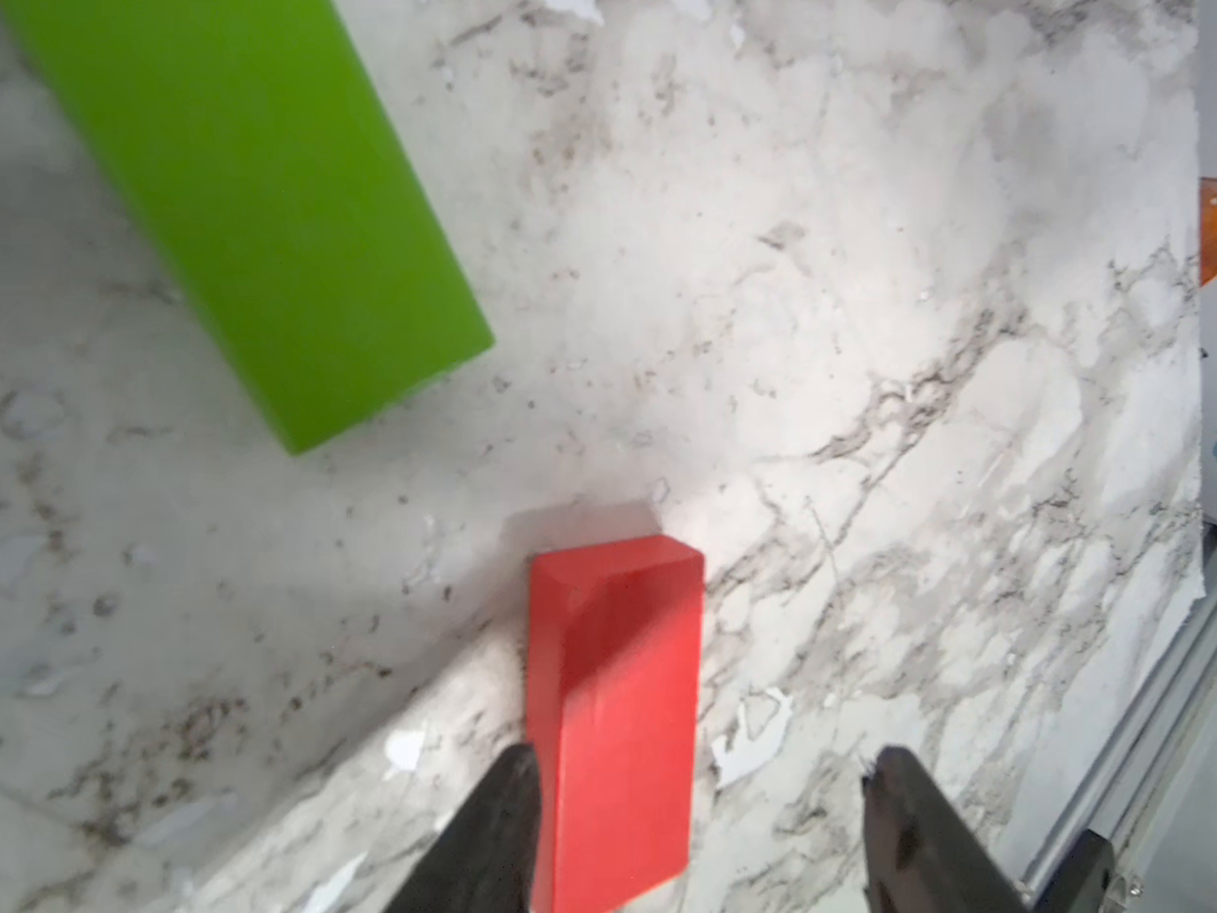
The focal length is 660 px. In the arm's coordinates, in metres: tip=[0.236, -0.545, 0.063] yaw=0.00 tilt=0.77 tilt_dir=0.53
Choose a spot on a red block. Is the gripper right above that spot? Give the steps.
Red block: pixel (616, 597)
Going straight down, the gripper lands at: (605, 694)
Error right in the picture ~ 0.002 m
Error up in the picture ~ 0.016 m
Picture right, in the arm's axes = (cos(yaw), sin(yaw)) = (cos(0.00), sin(0.00)) = (1.000, 0.000)
Picture up, in the arm's axes = (-sin(yaw), cos(yaw)) = (0.000, 1.000)
Move = error right * picture right + error up * picture up = 0.002 * (1.000, 0.000) + 0.016 * (0.000, 1.000) = (0.002, 0.016) m
Goal = tip + move = (0.236, -0.545) + (0.002, 0.016) = (0.238, -0.529) m
Length of the move = sqrt(0.002**2 + 0.016**2) = 0.016 m
Lined up (within 0.02 m)? 0.016 < 0.02, so yes
